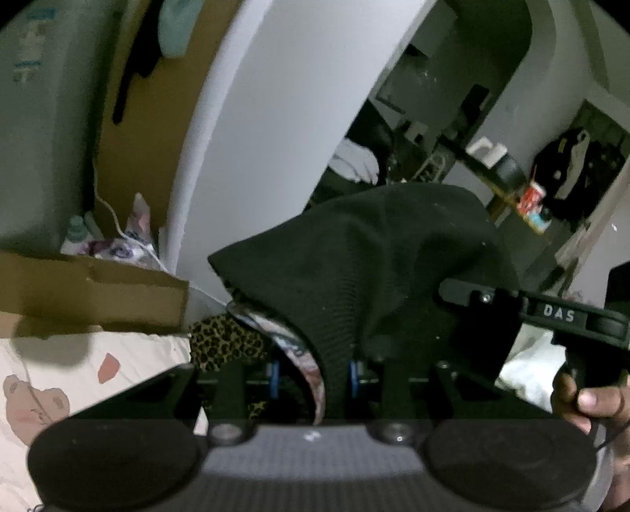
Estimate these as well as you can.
What is the depth value of the surface at x=409, y=116?
(a) 189 centimeters
(b) 268 centimeters
-> b
between the surface at x=235, y=385 and the surface at x=224, y=173 which is further from camera
(a) the surface at x=224, y=173
(b) the surface at x=235, y=385
-> a
The surface at x=308, y=60 is how far from the camera?
(a) 34 centimeters
(b) 20 centimeters
(c) 58 centimeters
(d) 12 centimeters
-> a
How far does the camera sit from the surface at x=360, y=379?
(a) 10 centimeters
(b) 16 centimeters
-> a
From the camera's point of view, which is nearer: the surface at x=155, y=411 or the surface at x=182, y=182?
(a) the surface at x=182, y=182
(b) the surface at x=155, y=411
-> b
Distance, the surface at x=235, y=385 to the surface at x=409, y=116?
(a) 696 centimeters
(b) 326 centimeters
-> b
What's the length of the vector from the surface at x=360, y=379 to the surface at x=155, y=411?
(a) 5 centimeters
(b) 3 centimeters
(c) 2 centimeters
(d) 7 centimeters
-> d
